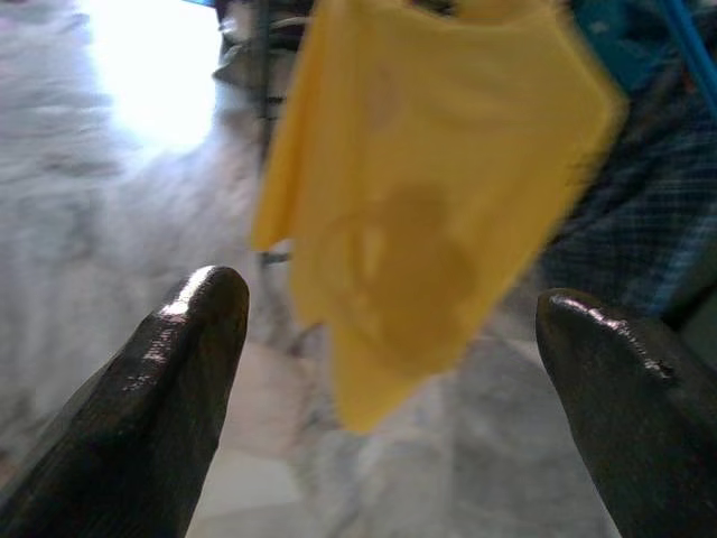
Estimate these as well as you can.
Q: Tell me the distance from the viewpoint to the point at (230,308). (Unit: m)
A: 0.088 meters.
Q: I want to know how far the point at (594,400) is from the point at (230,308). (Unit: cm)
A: 6.8 centimeters.
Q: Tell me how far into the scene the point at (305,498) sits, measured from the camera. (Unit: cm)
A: 79.1 centimeters.
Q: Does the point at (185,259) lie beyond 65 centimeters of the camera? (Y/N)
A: Y.
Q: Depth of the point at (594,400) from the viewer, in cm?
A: 7.9 centimeters.
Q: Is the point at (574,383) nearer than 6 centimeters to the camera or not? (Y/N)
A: N.
